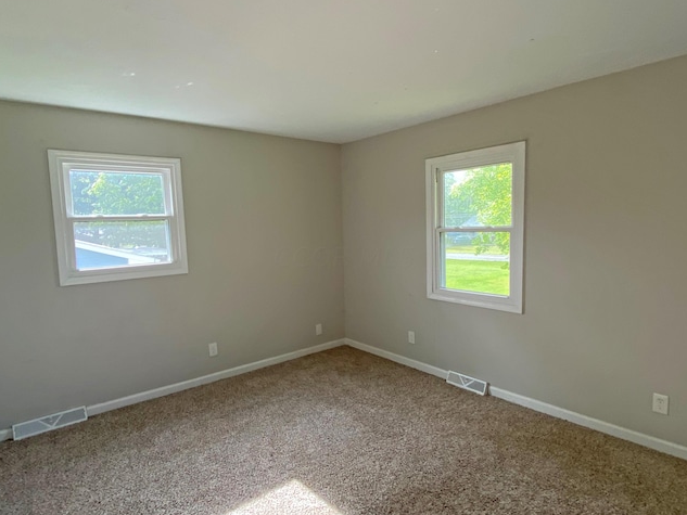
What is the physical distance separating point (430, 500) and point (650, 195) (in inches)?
86.0

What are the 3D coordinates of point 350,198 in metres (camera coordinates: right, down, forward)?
(0.07, -0.67, 4.37)

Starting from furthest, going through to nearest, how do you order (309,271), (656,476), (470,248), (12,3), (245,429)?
(309,271) → (470,248) → (245,429) → (656,476) → (12,3)

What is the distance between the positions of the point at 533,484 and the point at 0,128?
13.2ft

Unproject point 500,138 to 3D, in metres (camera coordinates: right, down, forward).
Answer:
(1.23, -0.93, 2.97)

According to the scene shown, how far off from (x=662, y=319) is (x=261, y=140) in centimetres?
351

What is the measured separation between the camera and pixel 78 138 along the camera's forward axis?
2.87 m

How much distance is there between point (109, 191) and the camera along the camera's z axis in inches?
121

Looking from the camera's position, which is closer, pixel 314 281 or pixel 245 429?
pixel 245 429

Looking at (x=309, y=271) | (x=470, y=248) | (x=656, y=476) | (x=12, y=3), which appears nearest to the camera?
(x=12, y=3)

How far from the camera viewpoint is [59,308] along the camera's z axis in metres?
2.87

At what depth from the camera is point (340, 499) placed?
2.04 metres

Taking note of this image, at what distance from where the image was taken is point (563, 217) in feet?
8.79

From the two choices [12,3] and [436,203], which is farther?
[436,203]

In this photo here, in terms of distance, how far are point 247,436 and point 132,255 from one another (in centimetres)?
177

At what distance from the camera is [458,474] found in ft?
7.23

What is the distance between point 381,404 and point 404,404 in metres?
0.18

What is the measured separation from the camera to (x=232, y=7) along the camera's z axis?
5.05 ft

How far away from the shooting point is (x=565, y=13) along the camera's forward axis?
167 centimetres

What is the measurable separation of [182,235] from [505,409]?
3.05 meters

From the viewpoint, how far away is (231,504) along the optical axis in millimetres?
2020

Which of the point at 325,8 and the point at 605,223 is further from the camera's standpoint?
the point at 605,223

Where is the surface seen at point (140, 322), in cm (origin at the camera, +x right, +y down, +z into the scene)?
(-172, 55, 324)
